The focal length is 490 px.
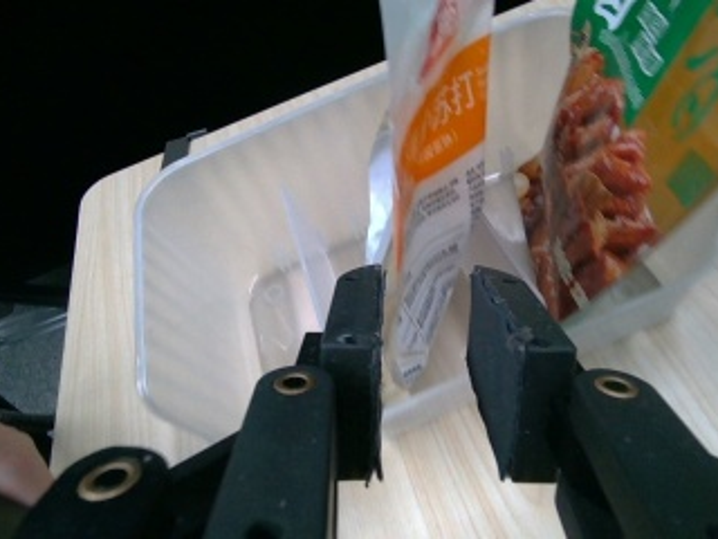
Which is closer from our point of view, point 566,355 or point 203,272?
point 566,355

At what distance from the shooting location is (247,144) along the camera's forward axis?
0.246 meters

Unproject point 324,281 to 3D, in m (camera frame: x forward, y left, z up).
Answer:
(0.295, 0.021, -0.007)

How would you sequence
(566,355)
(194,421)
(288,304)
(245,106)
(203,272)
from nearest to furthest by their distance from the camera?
(566,355) < (194,421) < (203,272) < (288,304) < (245,106)

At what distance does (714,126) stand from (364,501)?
0.642 ft

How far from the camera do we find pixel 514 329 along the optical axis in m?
0.079

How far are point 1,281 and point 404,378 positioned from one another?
1201 millimetres

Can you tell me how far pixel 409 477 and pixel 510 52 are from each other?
0.709ft

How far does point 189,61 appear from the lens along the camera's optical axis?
812 millimetres

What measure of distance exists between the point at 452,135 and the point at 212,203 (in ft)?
0.455

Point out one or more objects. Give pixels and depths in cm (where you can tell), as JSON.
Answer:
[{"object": "green-orange bag", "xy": [678, 102], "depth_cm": 14.5}, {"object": "orange-and-white pouch", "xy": [431, 169], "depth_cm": 18.1}, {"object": "clear tub", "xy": [196, 279]}]

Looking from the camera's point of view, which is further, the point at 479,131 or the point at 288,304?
the point at 288,304

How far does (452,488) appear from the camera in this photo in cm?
21.4

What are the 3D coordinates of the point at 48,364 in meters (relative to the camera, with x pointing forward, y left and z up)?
(1.183, 0.737, -0.227)

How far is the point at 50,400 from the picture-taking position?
1120mm

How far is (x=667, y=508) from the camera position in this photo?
0.047 metres

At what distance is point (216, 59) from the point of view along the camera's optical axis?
2.689ft

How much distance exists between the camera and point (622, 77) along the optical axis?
0.587ft
